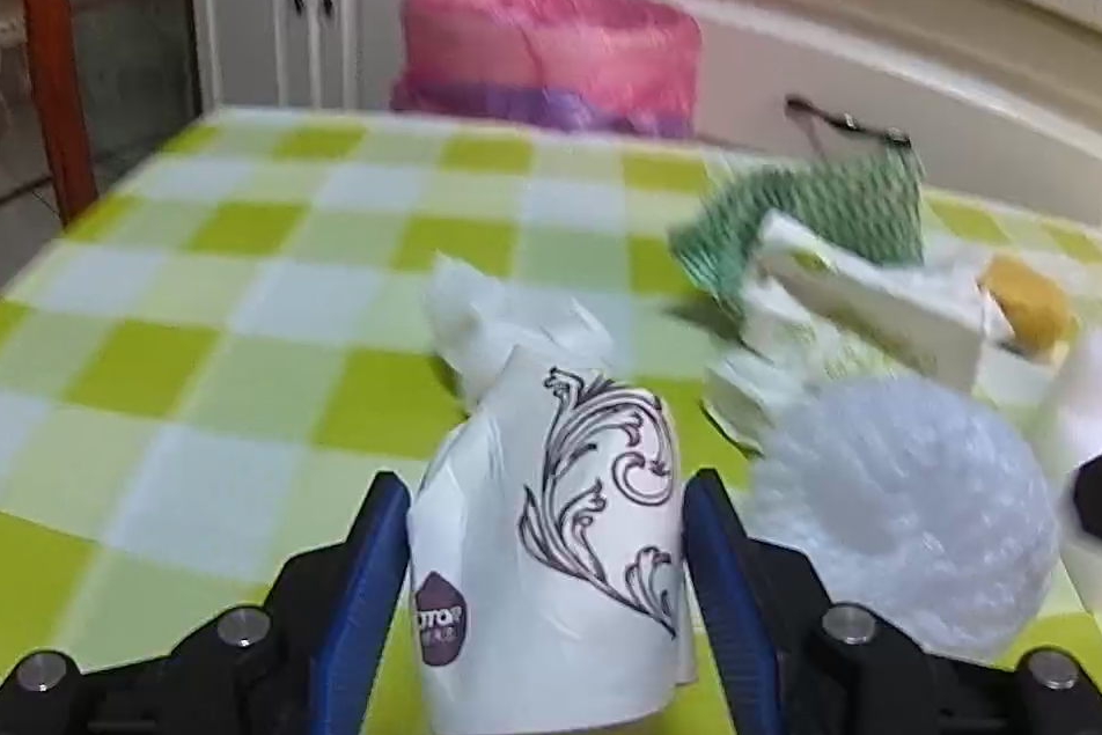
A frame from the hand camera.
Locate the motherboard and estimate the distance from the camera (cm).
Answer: can't see any motherboard
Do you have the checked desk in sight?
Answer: yep
